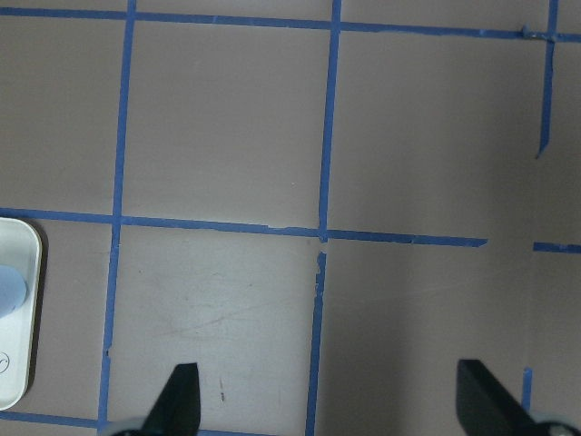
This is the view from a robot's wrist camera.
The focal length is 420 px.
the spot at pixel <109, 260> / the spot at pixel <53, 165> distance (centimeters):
13
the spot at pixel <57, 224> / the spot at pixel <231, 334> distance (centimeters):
24
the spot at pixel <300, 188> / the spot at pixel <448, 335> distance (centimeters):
24
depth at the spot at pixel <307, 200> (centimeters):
48
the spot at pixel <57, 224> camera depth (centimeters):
49
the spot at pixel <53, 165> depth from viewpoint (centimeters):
49
